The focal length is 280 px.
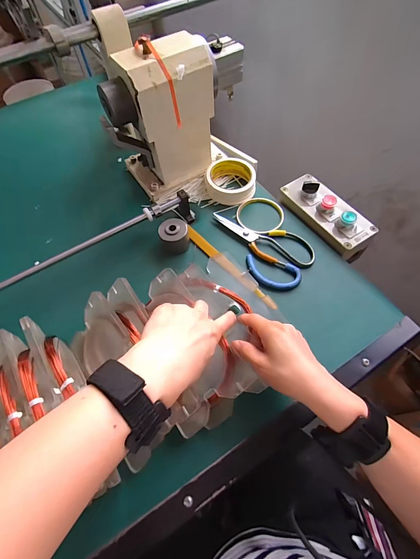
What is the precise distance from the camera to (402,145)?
2.876 feet

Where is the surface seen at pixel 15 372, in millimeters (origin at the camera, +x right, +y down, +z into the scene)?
(-201, 96, 294)

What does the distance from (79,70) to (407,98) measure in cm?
120.6

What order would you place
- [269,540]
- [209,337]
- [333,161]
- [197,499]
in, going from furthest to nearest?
[333,161], [269,540], [197,499], [209,337]

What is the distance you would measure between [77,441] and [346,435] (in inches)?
9.45

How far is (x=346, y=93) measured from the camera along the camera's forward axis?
1.034 meters

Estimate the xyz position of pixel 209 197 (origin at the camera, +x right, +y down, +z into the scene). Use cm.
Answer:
(-0.2, -15.9, 55.0)

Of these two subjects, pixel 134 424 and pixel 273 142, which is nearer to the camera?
pixel 134 424

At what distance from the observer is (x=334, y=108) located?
1.098m

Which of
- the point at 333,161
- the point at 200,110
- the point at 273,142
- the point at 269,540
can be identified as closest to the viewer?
the point at 269,540

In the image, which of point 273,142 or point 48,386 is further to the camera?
point 273,142

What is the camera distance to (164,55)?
1.386 feet

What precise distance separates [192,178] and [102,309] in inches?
12.90

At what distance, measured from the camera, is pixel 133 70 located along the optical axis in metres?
0.402

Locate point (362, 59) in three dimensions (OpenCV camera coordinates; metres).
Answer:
(0.492, -0.713, 0.917)

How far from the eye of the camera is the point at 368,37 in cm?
87.2

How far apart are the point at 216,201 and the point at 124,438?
17.70 inches

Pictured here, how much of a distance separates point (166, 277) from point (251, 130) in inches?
53.00

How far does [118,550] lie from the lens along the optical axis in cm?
30.8

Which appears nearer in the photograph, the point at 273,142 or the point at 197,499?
the point at 197,499

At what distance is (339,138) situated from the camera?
1.135m

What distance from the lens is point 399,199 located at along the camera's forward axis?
0.984 metres

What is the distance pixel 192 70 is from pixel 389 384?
1.202m
